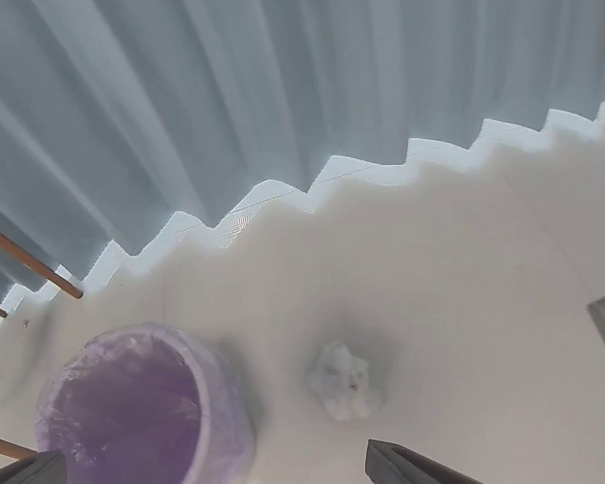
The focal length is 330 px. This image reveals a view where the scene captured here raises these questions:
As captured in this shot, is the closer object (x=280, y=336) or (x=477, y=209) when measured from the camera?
(x=280, y=336)

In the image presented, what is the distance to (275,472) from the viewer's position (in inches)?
16.41

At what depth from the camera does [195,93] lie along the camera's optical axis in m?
0.552

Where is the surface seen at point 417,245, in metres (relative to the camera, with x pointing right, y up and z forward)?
(0.223, -0.002, 0.639)

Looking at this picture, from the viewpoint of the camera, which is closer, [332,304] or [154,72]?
[154,72]

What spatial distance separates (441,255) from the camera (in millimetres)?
616

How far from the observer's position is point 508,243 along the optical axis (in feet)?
1.989

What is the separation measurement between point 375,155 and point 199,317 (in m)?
0.517

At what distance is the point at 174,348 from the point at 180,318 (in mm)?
328

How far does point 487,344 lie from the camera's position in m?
0.496

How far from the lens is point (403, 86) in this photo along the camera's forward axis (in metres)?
0.597

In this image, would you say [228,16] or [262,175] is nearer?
[228,16]

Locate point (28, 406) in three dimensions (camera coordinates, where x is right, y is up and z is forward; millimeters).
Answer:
(-634, -376, 524)

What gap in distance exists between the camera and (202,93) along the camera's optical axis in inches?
22.14

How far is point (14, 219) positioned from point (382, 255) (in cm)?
76.1

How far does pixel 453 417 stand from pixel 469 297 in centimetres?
20.6

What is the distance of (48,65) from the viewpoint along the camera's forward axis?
415mm

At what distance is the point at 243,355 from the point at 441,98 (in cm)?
65.3

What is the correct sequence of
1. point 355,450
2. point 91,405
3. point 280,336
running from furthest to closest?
point 280,336
point 355,450
point 91,405

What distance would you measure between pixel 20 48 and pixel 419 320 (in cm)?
79.6

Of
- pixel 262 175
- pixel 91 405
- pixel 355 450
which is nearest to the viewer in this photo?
pixel 91 405

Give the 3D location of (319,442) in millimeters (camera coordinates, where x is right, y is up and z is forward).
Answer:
(38, -296, 440)

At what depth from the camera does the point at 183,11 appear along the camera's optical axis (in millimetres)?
457
